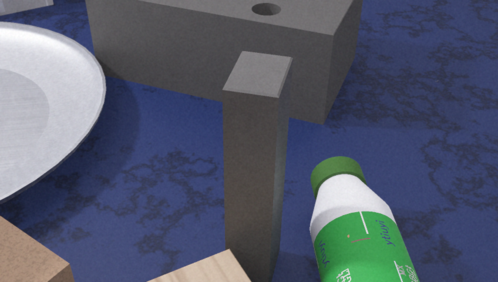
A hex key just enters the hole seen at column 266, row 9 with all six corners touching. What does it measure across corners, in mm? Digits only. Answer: 21
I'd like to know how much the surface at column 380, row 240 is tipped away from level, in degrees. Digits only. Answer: 10
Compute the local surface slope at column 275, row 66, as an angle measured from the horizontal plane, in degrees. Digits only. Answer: 0
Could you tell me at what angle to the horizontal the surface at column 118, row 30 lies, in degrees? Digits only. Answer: 90
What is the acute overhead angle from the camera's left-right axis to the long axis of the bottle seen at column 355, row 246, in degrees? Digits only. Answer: 85
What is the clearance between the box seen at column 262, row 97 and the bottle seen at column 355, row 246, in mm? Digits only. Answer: 15
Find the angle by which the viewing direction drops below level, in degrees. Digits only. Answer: 38
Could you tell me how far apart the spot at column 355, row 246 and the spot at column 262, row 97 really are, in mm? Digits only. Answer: 89
